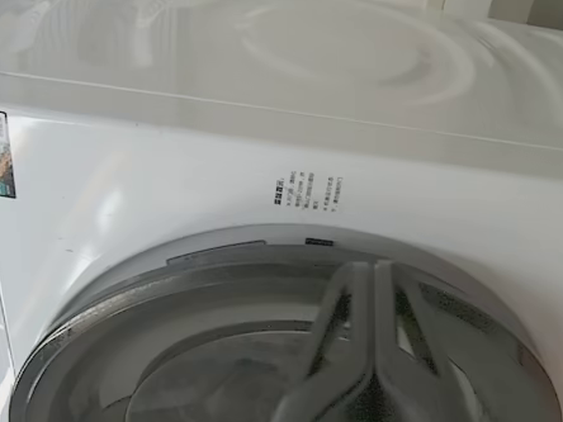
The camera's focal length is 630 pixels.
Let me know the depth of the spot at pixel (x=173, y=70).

51.7 cm

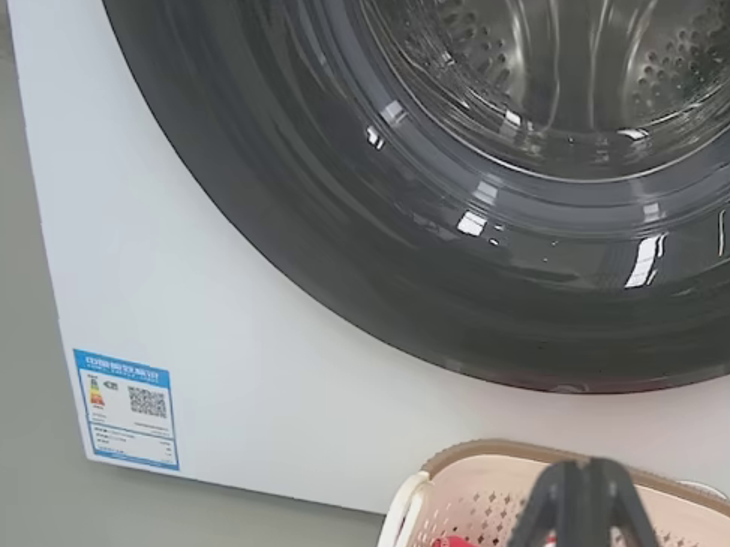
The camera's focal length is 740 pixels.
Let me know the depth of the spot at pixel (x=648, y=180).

48.5 cm

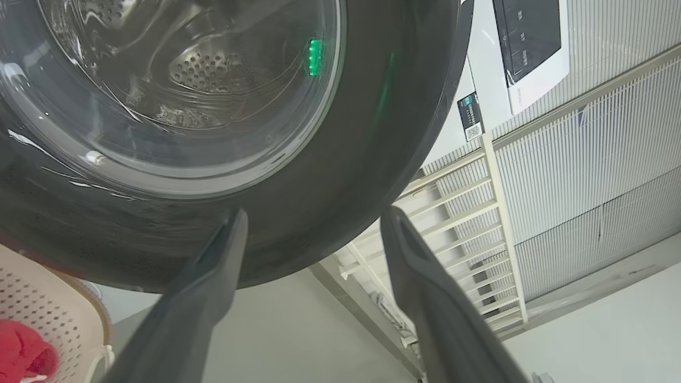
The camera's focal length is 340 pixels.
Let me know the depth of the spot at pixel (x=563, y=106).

178.2 cm

